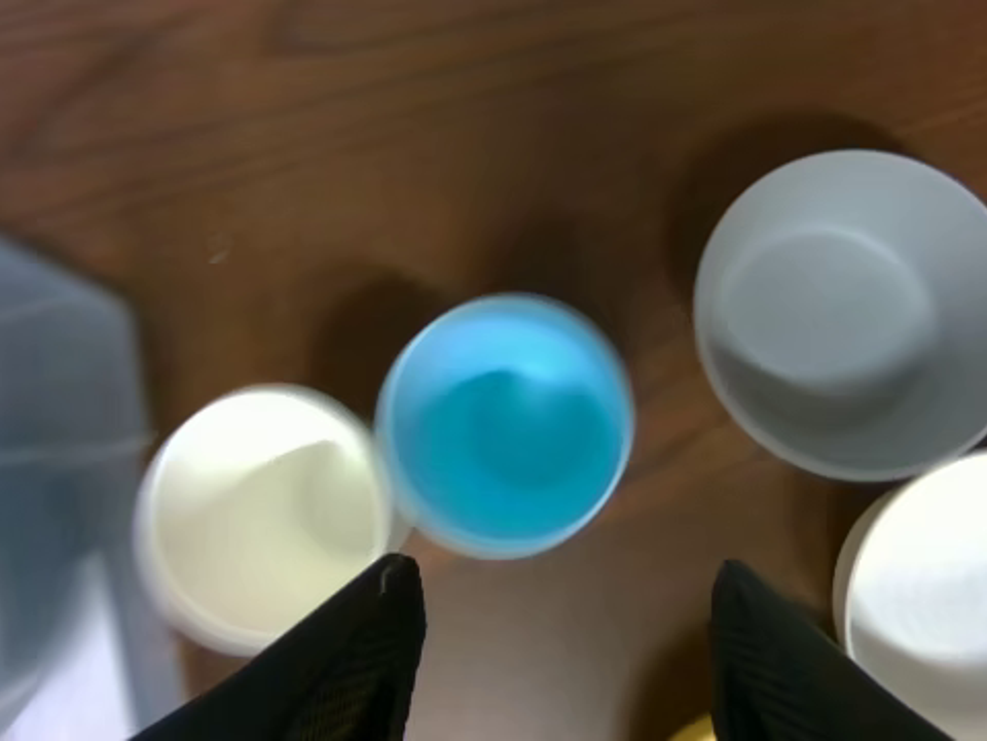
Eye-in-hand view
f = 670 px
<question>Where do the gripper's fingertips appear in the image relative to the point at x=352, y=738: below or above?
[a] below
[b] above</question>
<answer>b</answer>
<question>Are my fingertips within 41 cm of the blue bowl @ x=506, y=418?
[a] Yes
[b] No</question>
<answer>a</answer>
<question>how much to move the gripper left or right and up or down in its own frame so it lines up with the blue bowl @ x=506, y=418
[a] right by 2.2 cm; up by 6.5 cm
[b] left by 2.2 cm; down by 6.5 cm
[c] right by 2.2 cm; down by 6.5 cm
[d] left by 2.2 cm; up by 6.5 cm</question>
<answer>b</answer>
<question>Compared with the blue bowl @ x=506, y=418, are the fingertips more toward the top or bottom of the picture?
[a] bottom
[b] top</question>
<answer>a</answer>
